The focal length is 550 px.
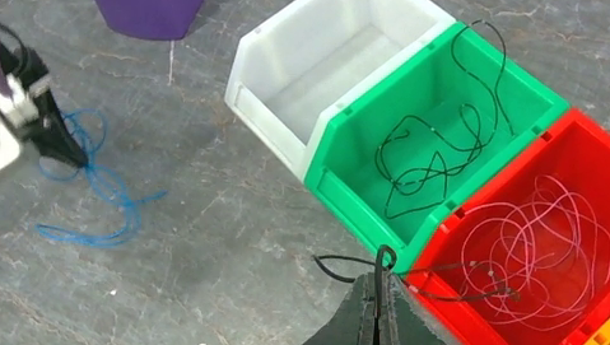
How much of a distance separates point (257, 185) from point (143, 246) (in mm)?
114

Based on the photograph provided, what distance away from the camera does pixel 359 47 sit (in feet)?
1.840

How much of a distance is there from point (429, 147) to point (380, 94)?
84mm

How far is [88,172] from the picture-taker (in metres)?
0.560

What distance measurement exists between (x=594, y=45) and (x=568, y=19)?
1.54 inches

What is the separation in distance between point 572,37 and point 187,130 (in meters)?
0.387

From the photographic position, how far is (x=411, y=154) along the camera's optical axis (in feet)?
1.602

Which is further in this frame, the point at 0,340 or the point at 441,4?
the point at 441,4

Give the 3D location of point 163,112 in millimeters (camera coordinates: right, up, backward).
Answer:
(-137, 58, -577)

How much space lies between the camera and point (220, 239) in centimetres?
49.5

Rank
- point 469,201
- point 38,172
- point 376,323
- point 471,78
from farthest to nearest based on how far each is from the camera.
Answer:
1. point 38,172
2. point 471,78
3. point 469,201
4. point 376,323

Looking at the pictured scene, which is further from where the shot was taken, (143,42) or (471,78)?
(143,42)

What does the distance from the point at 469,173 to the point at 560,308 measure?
138mm

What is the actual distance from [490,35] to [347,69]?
0.485 feet

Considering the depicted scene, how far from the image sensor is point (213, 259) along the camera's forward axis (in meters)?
0.487

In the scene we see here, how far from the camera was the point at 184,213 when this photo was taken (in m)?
0.515

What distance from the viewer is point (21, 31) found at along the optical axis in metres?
0.676

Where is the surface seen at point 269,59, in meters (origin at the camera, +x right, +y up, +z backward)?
(-0.030, 0.101, -0.515)

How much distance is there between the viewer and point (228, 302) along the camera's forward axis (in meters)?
0.465

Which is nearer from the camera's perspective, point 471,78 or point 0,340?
point 471,78

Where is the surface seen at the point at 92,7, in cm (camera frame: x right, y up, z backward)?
(-23.4, 18.3, -67.2)

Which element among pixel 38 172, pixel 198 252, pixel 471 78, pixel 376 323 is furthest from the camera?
pixel 38 172

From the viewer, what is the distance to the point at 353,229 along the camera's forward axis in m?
0.435
